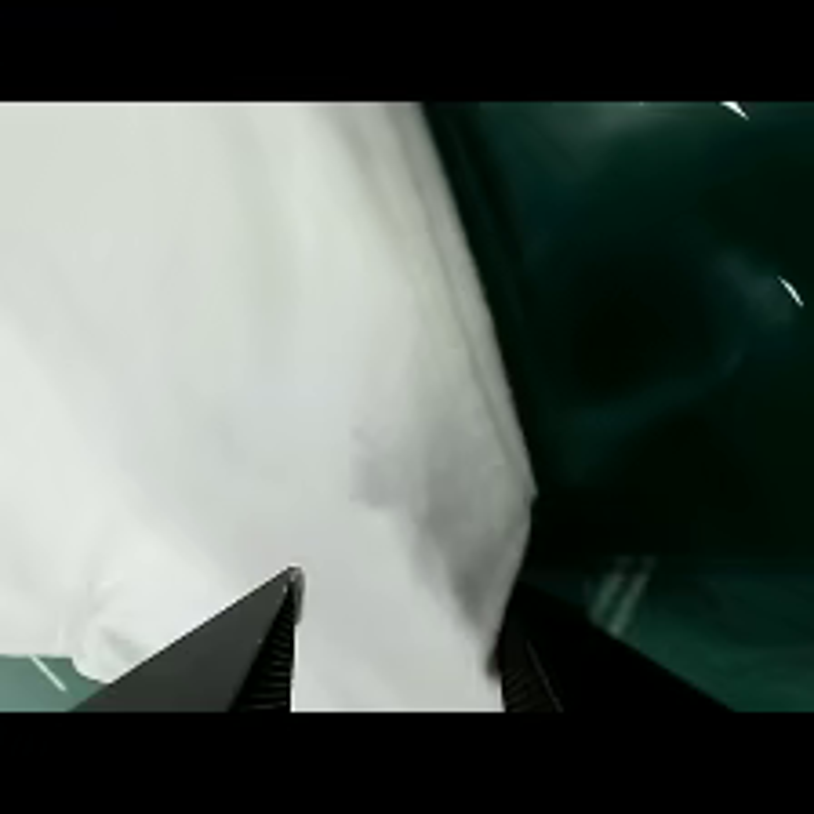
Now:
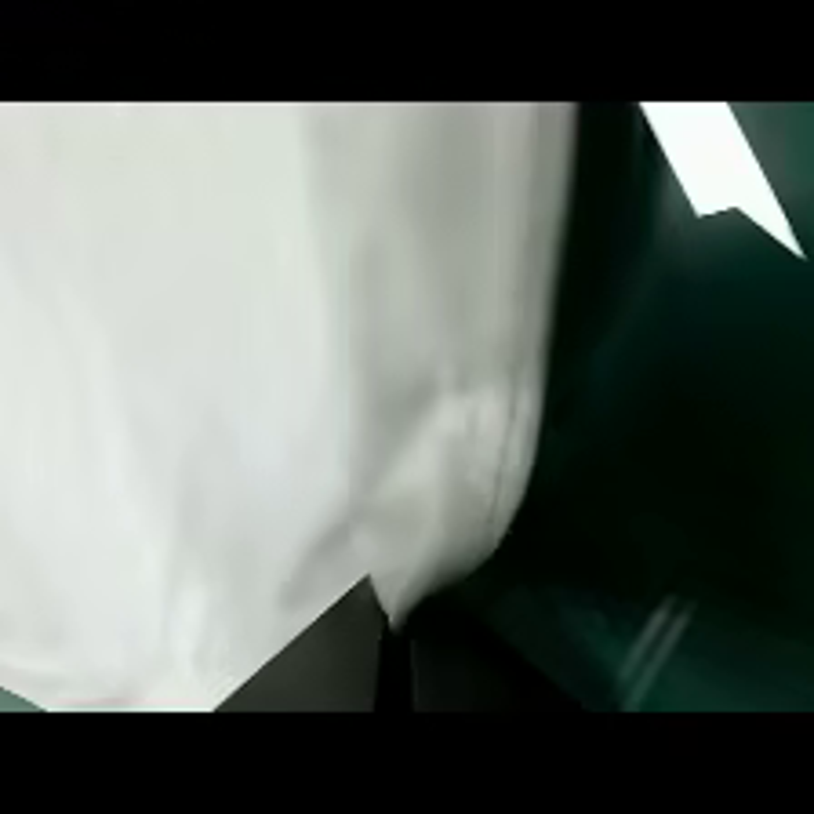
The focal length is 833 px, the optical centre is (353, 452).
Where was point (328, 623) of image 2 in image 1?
on the gripper
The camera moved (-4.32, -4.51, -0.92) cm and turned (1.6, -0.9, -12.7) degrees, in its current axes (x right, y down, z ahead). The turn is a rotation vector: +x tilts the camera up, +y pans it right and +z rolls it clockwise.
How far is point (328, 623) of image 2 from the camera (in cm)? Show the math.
In image 1: it moves with the camera, so can't triangulate
Depth by eye: about 13.6 cm
